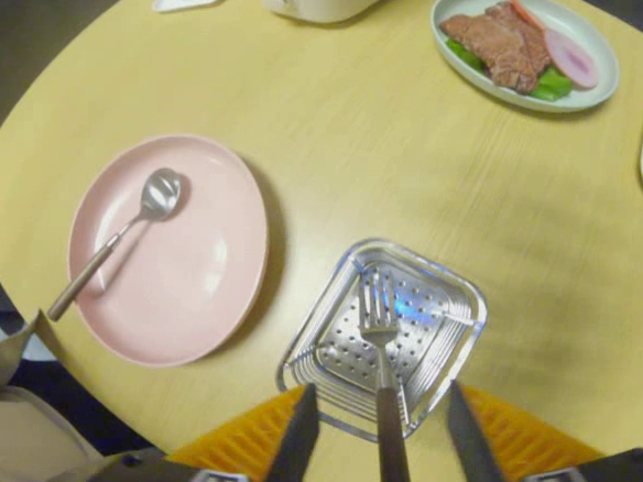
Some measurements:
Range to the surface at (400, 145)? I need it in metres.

0.285

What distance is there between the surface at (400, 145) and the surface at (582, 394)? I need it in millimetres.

290

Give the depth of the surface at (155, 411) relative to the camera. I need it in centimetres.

28.5

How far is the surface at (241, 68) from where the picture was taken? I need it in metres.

0.333

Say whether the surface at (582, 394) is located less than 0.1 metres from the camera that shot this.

No

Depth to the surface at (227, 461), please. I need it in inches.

3.4

